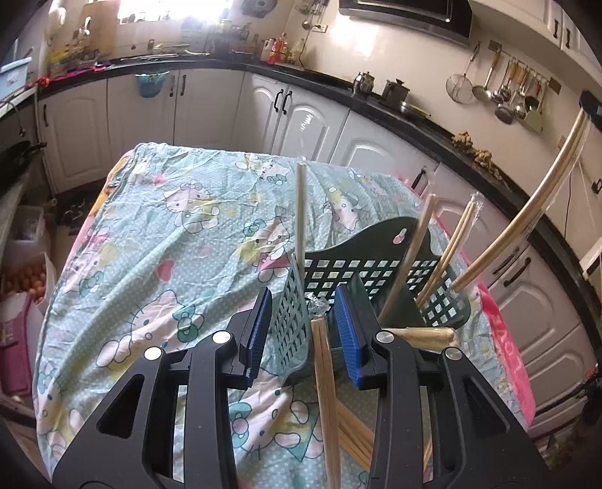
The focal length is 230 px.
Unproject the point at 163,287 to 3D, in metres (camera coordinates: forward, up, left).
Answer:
(0.232, -0.056, 0.160)

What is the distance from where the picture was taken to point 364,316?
0.307 feet

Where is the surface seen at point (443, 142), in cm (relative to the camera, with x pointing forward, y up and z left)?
(71.6, 37.6, -55.2)

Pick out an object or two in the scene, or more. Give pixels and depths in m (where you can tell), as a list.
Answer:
- dark green slotted utensil basket (376, 274): 0.210 m
- Hello Kitty tablecloth (169, 245): 0.269 m
- pink cloth (507, 357)
- pale green divider (291, 320): 0.165 m

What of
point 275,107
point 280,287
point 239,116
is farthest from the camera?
point 239,116

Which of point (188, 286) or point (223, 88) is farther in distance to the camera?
point (223, 88)

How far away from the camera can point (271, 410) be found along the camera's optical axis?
6.78 inches

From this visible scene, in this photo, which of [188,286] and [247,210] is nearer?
[188,286]

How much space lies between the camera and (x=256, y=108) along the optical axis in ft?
3.82

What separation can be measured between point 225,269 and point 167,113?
4.019 ft

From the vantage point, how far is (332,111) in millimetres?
825

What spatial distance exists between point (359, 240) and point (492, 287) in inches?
28.08

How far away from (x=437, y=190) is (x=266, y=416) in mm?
730

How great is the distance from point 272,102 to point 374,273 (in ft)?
3.77

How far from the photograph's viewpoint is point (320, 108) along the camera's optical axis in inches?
34.15

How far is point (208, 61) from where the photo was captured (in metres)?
0.93

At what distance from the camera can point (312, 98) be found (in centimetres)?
87.3

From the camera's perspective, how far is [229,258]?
0.29 m
